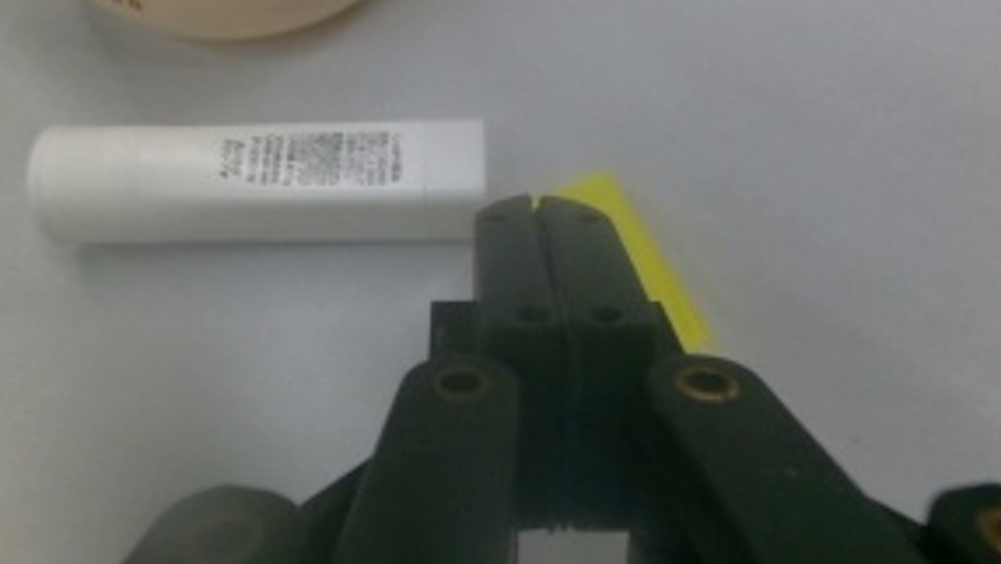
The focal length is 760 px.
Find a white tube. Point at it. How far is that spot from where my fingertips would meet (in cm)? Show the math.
Where the fingertips would meet: pixel (528, 257), depth: about 11.2 cm
White tube: pixel (323, 183), depth: about 14.4 cm
Ahead = object depth - fingertip depth = 14.4 - 11.2 = 3.2 cm
Right of the fingertips: about -3.6 cm
Down from the fingertips: about -1.2 cm
Total distance = sqrt(ahead^2 + right^2 + down^2) = sqrt(3.2^2 + (-3.6)^2 + (-1.2)^2) = 5.0 cm
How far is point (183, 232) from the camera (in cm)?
15.0
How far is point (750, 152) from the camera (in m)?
0.17
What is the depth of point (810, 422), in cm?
14.1
